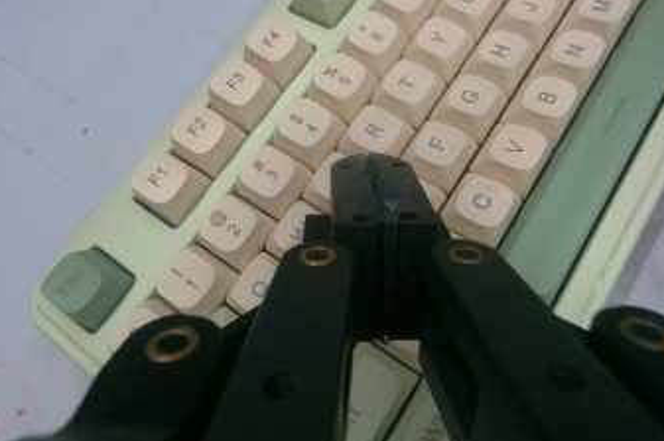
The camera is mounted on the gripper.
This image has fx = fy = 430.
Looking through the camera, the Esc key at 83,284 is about 11.9 cm away.
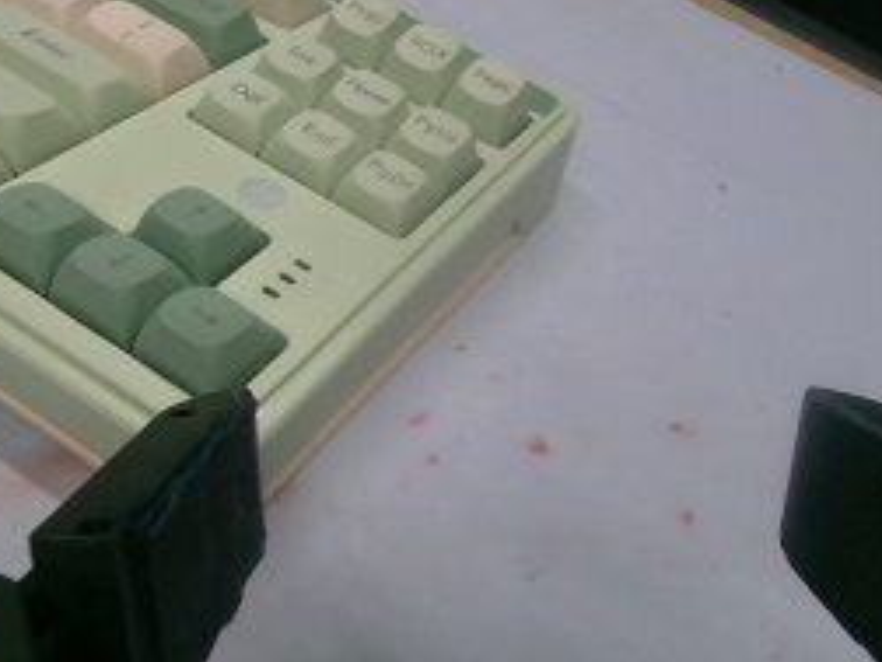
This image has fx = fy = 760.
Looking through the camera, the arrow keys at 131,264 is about 13.1 cm away.
